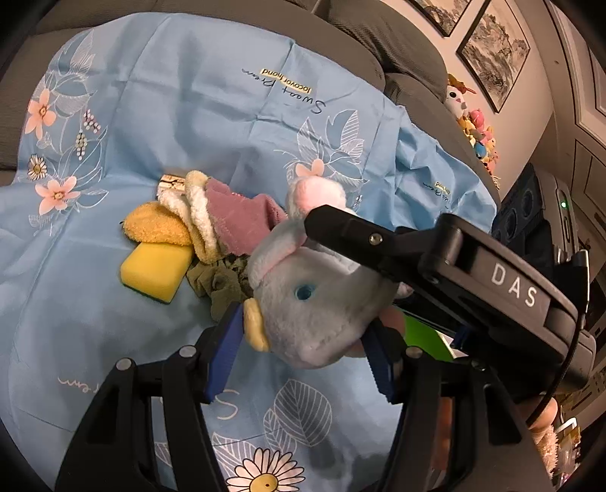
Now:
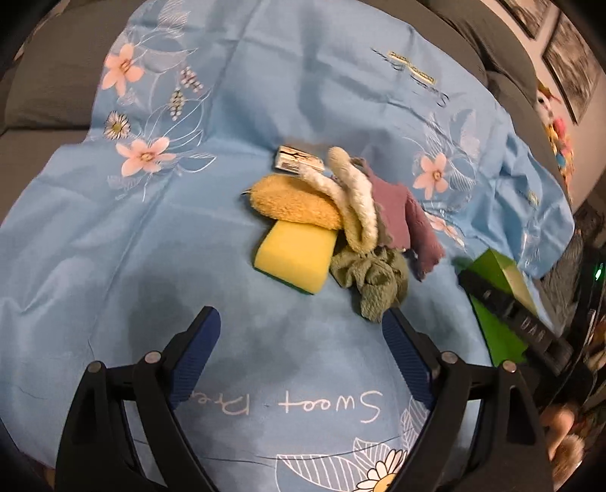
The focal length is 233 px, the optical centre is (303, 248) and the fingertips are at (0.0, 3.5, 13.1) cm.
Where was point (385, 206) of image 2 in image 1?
[225, 218]
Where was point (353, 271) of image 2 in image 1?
[201, 280]
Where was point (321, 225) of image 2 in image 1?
[174, 242]
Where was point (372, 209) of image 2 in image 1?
[208, 222]
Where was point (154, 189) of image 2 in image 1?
[58, 225]
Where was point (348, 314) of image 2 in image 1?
[203, 320]
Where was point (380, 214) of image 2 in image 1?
[215, 225]
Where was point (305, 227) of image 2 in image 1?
[161, 245]
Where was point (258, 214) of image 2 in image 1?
[129, 239]
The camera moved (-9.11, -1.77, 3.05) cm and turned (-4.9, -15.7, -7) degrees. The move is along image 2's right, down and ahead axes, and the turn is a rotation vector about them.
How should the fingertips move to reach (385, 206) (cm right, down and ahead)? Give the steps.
In image 1: (225, 218)
Lens distortion: too large to triangulate
Depth by eye ≈ 21.2 cm
Right of the camera ≈ 7.9 cm
Down from the camera ≈ -4.0 cm
From the fingertips = (right, down, depth) - fingertips = (7.9, -4.0, 21.2) - (0.0, 3.5, 13.1) = (7.9, -7.5, 8.1) cm
If I closed now, would that point be between the fingertips? no
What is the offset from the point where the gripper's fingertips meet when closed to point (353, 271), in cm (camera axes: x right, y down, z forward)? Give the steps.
In image 1: (201, 280)
Lens distortion: too large to triangulate
Depth by eye ≈ 21.3 cm
Right of the camera ≈ 4.7 cm
Down from the camera ≈ 2.2 cm
From the fingertips = (right, down, depth) - fingertips = (4.7, 2.2, 21.3) - (0.0, 3.5, 13.1) = (4.7, -1.3, 8.2) cm
If I closed now, would that point be between the fingertips? no
